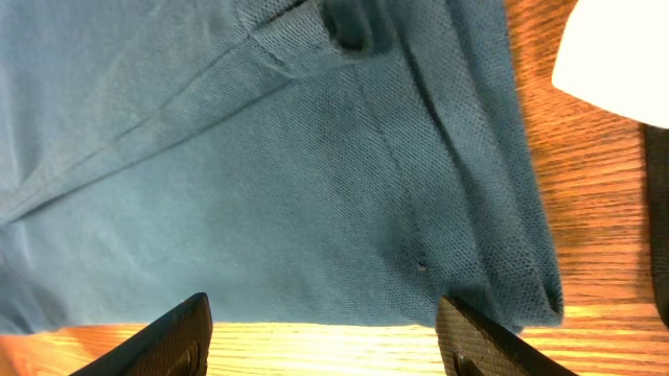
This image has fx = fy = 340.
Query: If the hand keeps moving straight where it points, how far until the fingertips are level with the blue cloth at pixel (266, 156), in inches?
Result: 2.3 inches
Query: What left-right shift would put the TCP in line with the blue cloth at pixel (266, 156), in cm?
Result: 2.6 centimetres left
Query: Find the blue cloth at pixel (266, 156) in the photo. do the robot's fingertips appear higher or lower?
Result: lower
